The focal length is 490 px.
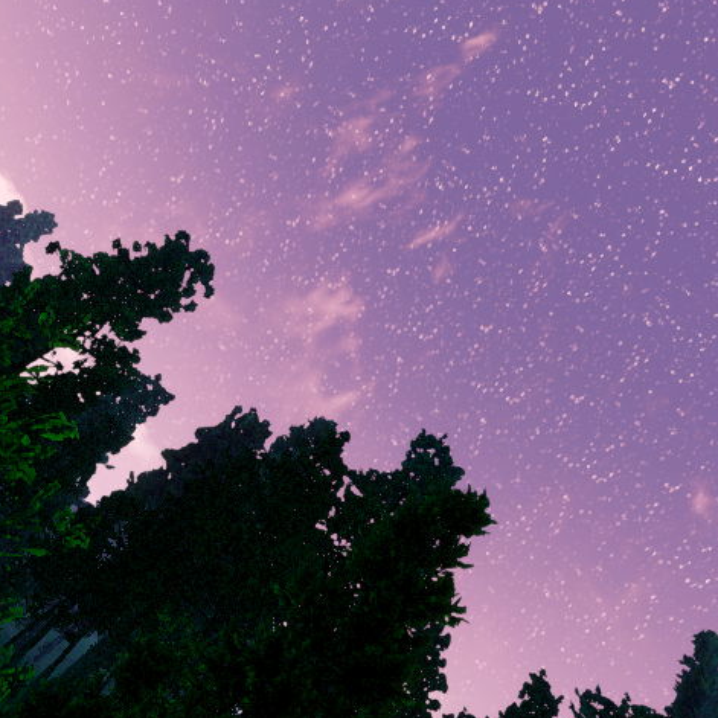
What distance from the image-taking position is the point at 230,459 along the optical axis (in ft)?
208

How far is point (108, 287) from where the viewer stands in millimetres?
68516

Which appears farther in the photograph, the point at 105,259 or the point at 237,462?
the point at 105,259

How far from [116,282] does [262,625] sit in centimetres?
6601

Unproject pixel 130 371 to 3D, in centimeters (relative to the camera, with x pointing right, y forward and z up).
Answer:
(-3102, 6579, -203)

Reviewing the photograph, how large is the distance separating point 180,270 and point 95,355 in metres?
16.5

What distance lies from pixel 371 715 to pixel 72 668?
7369cm

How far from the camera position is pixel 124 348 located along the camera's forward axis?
66.4 m

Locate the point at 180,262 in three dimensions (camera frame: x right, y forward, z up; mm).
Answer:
(-27156, 75678, 14050)

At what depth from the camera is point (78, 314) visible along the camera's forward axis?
61457 mm

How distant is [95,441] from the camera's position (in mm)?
61516

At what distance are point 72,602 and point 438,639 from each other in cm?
4384

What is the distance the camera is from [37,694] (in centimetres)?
1982

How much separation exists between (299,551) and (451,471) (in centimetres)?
3023

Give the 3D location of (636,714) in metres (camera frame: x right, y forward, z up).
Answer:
(33.59, 55.18, -43.16)

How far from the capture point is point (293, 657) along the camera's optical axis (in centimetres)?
1239

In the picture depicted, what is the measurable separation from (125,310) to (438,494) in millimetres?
56214

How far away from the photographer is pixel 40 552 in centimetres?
1159

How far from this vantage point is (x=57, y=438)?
27.3 ft

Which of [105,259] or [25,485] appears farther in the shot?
[105,259]
